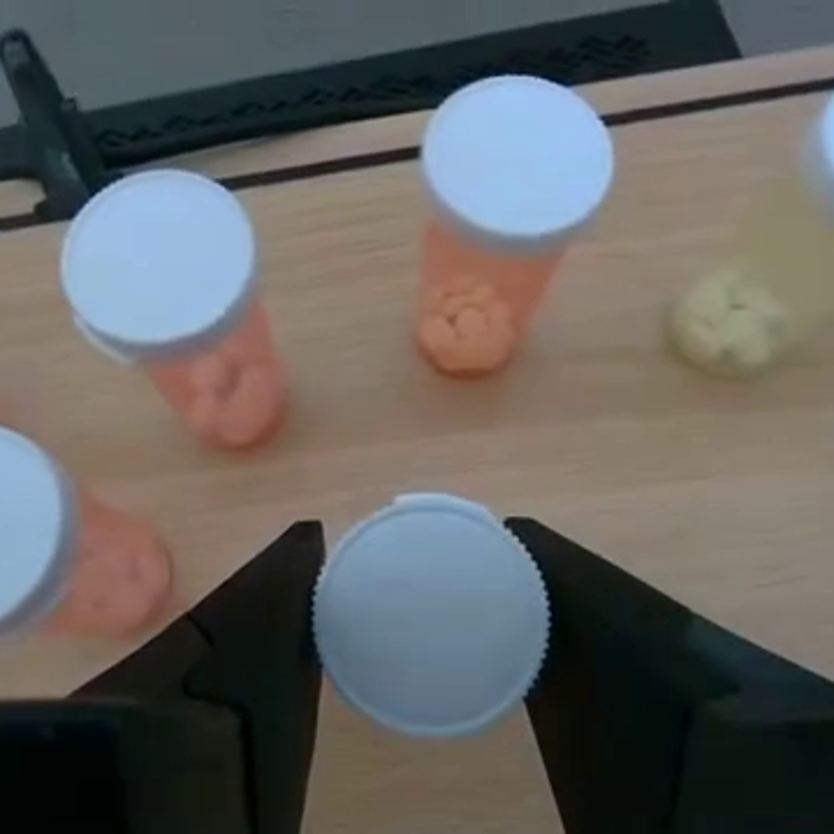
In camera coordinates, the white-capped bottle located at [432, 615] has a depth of 3.4 inches.
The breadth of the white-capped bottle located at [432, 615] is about 1.0 inches.
